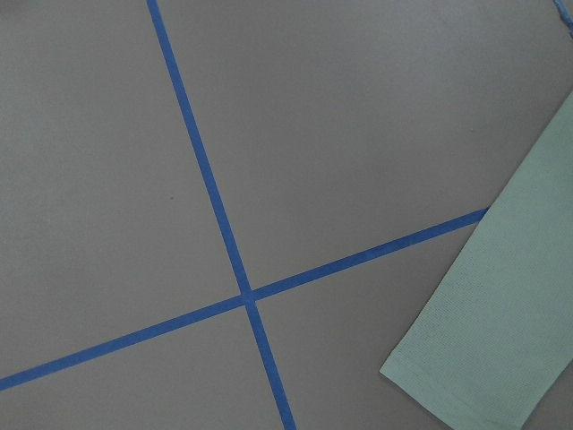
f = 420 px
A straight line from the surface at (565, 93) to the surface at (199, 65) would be 14 inches long.
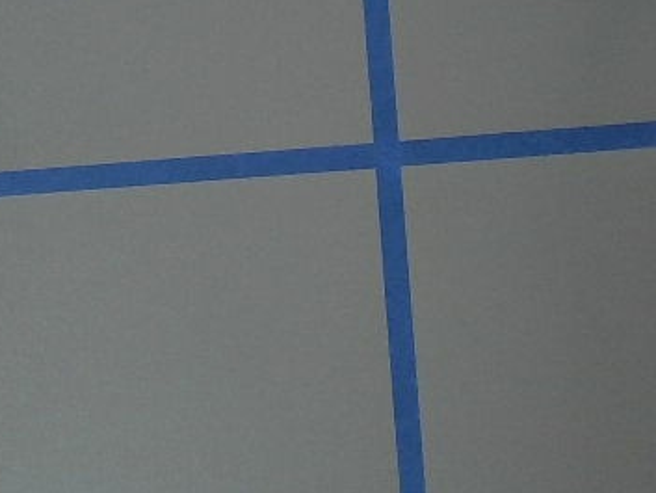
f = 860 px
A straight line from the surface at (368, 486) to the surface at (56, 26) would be 9 inches long.
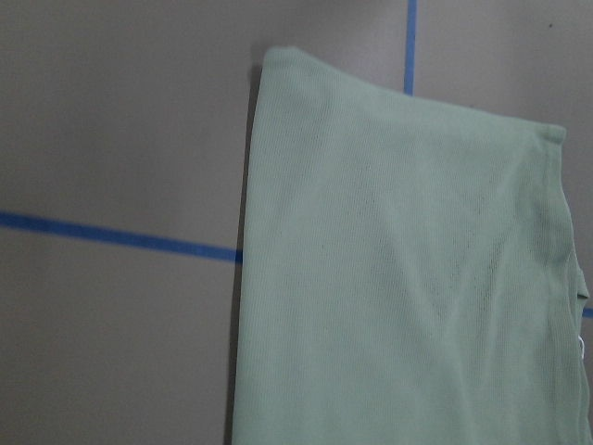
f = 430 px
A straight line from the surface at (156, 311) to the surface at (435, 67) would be 13 inches long.
